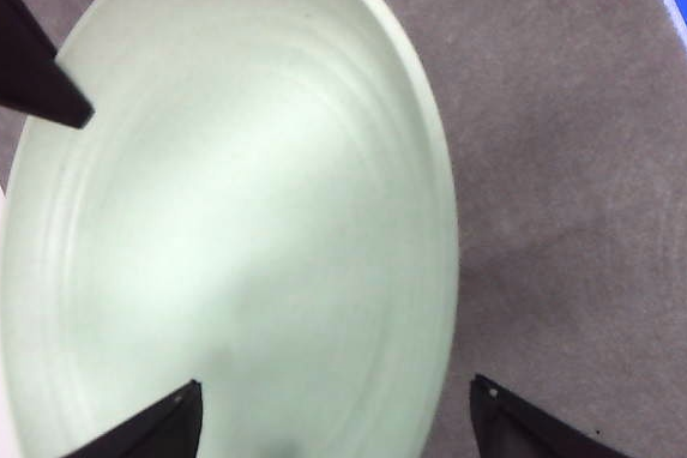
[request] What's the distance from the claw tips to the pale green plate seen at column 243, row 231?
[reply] The Euclidean distance from the gripper fingertips to the pale green plate seen at column 243, row 231 is 8 cm.
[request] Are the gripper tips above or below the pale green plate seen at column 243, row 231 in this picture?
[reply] In the picture, the gripper tips are below the pale green plate seen at column 243, row 231.
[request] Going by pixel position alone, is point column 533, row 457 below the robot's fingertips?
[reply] Yes.
